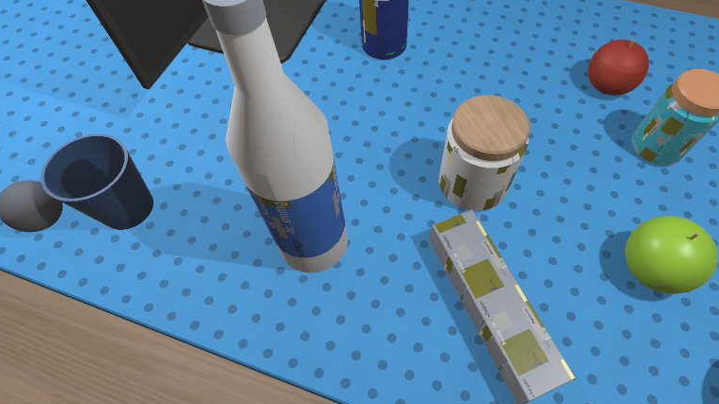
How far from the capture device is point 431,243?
0.477 meters

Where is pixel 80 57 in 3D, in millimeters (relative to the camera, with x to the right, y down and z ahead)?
(-403, -210, 667)

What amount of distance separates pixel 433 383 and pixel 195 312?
0.250m

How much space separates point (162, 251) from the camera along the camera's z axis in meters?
0.496

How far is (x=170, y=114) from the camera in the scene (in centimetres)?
60.0

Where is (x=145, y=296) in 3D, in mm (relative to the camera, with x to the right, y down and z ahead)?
(-223, 100, 469)

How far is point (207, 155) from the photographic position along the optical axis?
1.843 ft

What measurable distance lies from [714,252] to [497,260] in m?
0.198

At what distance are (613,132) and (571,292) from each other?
0.775ft

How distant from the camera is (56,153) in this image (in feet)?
1.531

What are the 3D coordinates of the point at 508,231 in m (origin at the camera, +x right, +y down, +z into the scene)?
(0.169, 0.033, 0.484)

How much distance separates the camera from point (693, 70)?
0.457 metres

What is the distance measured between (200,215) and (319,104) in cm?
21.2

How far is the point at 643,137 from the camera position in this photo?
0.506 meters

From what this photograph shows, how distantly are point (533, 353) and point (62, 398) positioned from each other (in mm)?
1152

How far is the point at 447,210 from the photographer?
0.502m

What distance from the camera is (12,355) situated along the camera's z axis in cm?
113.1

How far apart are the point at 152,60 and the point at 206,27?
19.4 cm
